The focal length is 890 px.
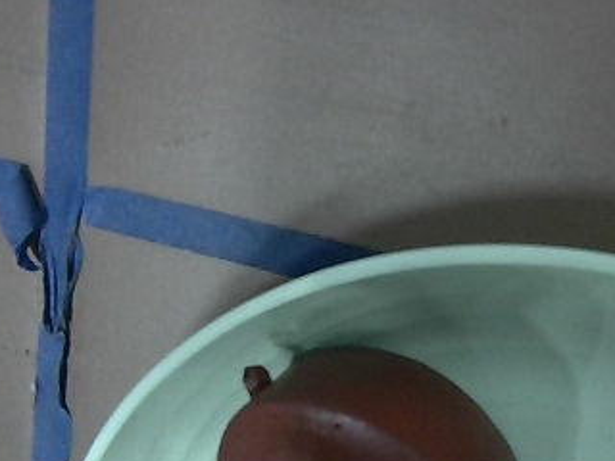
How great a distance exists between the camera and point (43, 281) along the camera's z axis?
0.671 feet

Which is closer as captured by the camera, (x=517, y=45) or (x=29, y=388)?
(x=517, y=45)

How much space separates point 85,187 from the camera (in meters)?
0.195

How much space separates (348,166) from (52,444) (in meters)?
0.102

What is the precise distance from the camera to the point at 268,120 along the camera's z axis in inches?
7.01

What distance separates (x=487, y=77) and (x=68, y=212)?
0.310ft

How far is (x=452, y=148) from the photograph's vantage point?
0.168 meters

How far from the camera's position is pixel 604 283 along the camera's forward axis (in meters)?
0.143

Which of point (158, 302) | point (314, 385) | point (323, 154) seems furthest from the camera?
point (158, 302)

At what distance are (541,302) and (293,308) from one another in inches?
1.76

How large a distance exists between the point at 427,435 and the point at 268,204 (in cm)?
5.9

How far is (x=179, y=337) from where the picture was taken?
19.8 cm

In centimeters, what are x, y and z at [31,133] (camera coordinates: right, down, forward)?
(-5.8, -2.0, 19.6)

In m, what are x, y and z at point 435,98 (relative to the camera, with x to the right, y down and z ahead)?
(0.024, -0.025, 0.166)

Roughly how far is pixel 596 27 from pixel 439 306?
0.057 metres

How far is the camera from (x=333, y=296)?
0.519 feet

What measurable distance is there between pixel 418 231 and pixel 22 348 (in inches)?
3.88

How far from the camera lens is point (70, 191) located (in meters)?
0.197

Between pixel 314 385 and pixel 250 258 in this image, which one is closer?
pixel 314 385

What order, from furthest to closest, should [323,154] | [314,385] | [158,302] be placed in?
[158,302]
[323,154]
[314,385]

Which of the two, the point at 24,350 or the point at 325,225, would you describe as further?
the point at 24,350

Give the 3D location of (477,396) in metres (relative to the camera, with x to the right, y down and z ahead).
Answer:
(0.034, 0.033, 0.174)

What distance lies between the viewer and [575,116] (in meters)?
0.159
